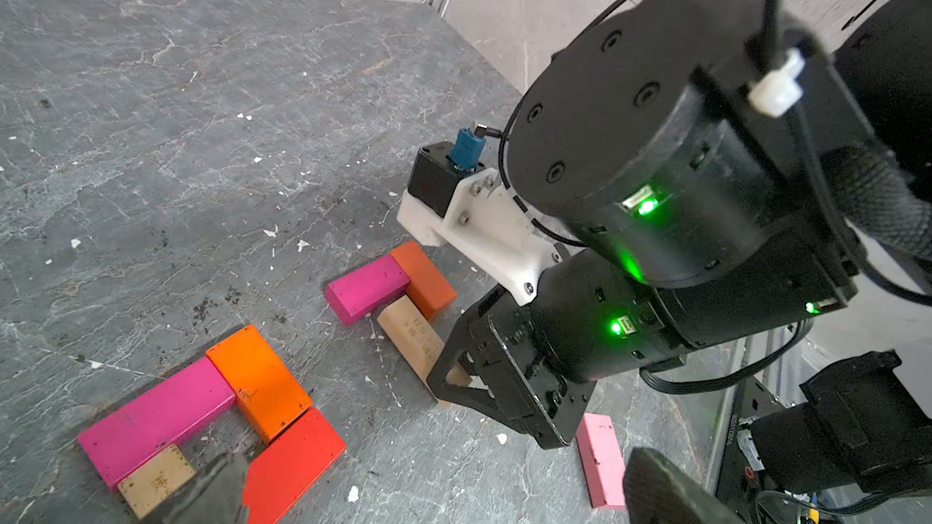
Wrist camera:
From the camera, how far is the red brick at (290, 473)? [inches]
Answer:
7.8 in
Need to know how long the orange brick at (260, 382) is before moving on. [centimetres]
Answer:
5.8 cm
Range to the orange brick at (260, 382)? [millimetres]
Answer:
218 mm
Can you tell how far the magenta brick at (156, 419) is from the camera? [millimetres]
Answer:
189 mm
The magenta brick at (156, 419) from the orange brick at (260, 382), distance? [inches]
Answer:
1.9 in
